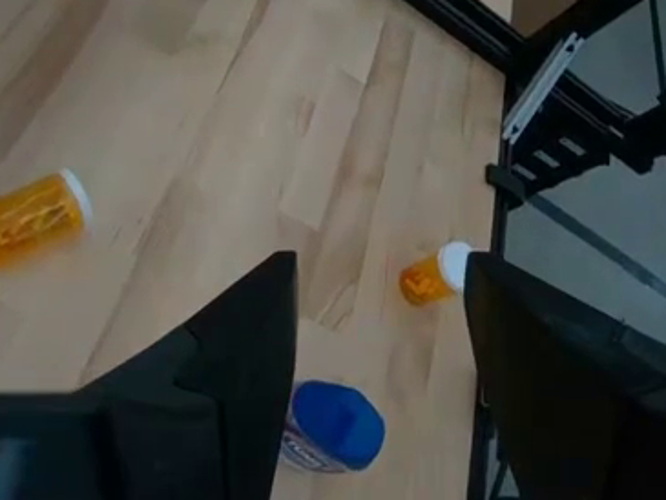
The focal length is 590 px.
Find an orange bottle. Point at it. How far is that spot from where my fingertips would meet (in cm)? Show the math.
Where the fingertips would meet: at (387, 282), depth ≈ 11.0 cm
Orange bottle: at (39, 216), depth ≈ 37.8 cm
Ahead = object depth − fingertip depth = 37.8 − 11.0 = 26.8 cm
Right of the fingertips ≈ -19.8 cm
Down from the fingertips ≈ 0.5 cm
Straight-line distance = √(ahead² + right² + down²) = √(26.8² + (-19.8)² + 0.5²) = 33.3 cm
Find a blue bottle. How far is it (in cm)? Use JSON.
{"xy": [334, 427], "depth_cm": 37.3}
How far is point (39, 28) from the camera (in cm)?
46.2
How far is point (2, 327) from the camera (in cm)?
37.1
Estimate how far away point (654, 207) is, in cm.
257.6
